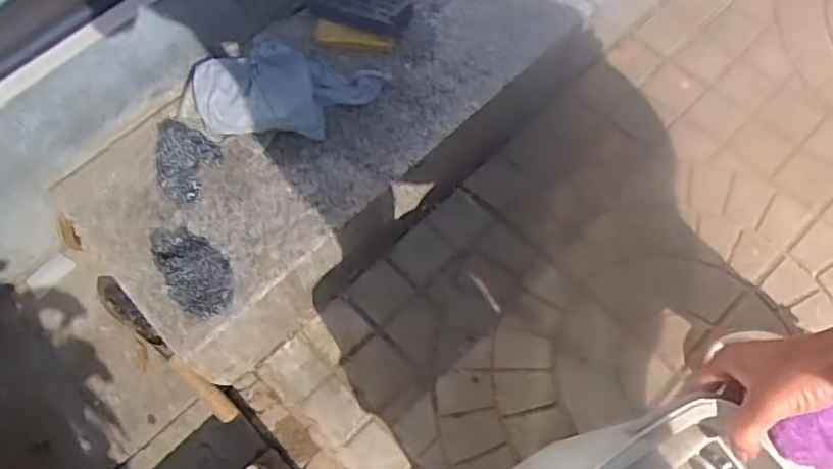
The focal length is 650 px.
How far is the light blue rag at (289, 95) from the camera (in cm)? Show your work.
Endpoints: (191, 81), (382, 87)
Real size ~ 23.7 cm
Apparent size = sqrt((382 - 191)**2 + (87 - 81)**2) = 191 px
Depth = focal length * real size / apparent size = 650 * 23.7 / 191 = 80.7 cm
